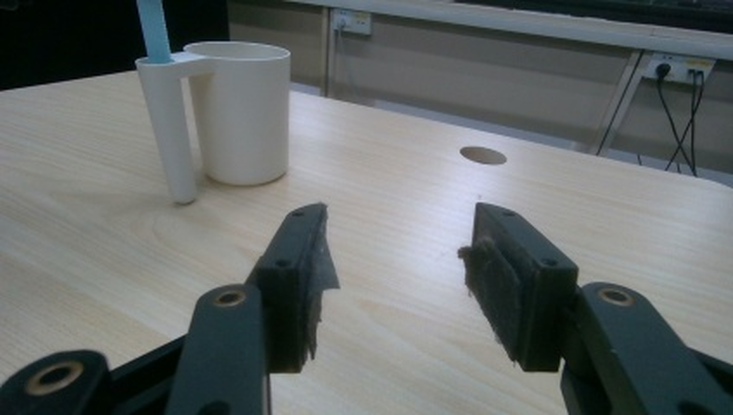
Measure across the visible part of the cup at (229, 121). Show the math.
True size ≈ 11.2 cm
Edges: (208, 41), (245, 183)
Size in the image = √((245 − 208)² + (183 − 41)²) = 147 px
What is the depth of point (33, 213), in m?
0.24
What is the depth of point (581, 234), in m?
0.28
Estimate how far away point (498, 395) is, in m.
0.16
